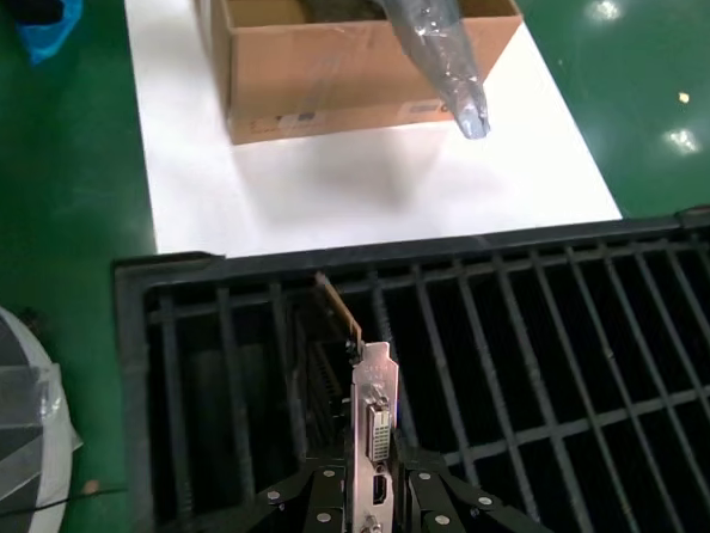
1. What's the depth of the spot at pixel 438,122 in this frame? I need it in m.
approx. 0.632 m
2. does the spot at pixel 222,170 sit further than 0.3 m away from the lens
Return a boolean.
true
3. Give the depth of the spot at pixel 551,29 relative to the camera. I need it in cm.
approx. 195.0 cm
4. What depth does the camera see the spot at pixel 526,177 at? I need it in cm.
approx. 63.2 cm
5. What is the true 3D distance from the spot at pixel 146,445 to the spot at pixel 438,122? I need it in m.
approx. 0.522 m
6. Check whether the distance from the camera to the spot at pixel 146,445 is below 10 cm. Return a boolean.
false
